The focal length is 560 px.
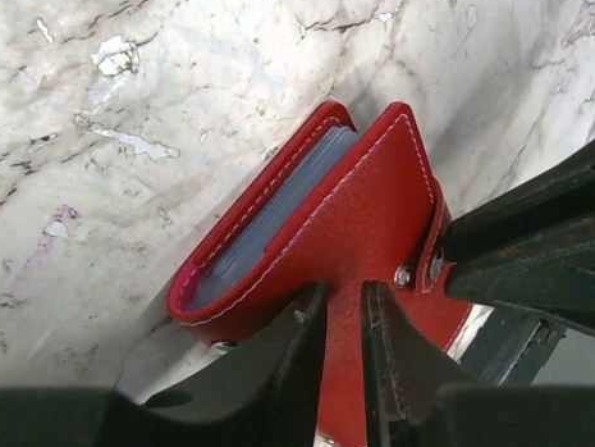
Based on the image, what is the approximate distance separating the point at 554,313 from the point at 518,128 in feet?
0.366

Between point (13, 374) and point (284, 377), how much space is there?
0.064 m

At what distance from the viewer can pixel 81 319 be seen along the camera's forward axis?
124mm

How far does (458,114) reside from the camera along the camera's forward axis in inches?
7.97

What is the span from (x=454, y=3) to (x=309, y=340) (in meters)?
0.129

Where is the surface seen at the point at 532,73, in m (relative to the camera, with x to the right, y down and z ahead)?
(0.105, -0.067, 0.236)

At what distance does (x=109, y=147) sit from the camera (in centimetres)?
11.5

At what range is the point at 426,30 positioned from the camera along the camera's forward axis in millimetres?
173

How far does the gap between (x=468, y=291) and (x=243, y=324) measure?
7.0 cm

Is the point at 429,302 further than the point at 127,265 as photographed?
Yes

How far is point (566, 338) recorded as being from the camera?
1.350 ft

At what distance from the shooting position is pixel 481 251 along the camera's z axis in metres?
0.171

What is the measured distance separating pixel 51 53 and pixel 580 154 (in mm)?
134

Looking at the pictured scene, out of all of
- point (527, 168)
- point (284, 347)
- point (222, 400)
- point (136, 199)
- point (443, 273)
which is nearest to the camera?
point (222, 400)

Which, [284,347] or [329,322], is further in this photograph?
[329,322]

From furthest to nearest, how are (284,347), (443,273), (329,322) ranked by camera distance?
(443,273) > (329,322) > (284,347)

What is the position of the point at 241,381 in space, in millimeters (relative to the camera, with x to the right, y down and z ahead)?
(-8, 23, 82)

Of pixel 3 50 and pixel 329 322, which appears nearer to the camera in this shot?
pixel 3 50

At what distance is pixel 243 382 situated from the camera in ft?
0.267

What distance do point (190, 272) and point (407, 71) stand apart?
3.67 inches

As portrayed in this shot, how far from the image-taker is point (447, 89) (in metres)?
0.192

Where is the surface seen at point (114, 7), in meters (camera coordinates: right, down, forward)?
(-0.033, -0.040, 0.107)

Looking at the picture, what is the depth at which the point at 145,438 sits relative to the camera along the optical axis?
0.039 meters
